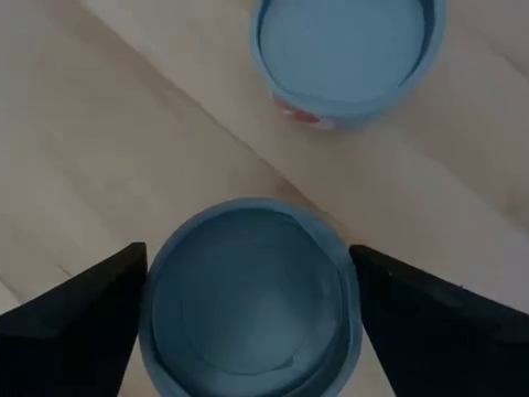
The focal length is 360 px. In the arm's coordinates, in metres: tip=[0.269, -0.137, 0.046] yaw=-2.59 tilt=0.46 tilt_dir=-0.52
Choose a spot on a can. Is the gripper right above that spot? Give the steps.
Can: at (249, 300)
Spot straight below the gripper: (257, 264)
Gap right in the image ≈ -0.002 m
Gap up in the image ≈ -0.011 m
Image right, in the arm's axes = (cos(yaw), sin(yaw)) = (cos(-2.59), sin(-2.59)) = (-0.852, -0.524)
Image up, in the arm's axes = (-sin(yaw), cos(yaw)) = (0.524, -0.852)
Move = gap right · image right + gap up · image up = -0.002 · (-0.852, -0.524) + (-0.011) · (0.524, -0.852) = (-0.004, 0.010) m
Target = tip + move = (0.269, -0.137) + (-0.004, 0.010) = (0.265, -0.127) m
Length of the move = √((-0.004)² + 0.010²) = 0.011 m
Lined up (within 0.02 m)? 0.011 < 0.02, so yes
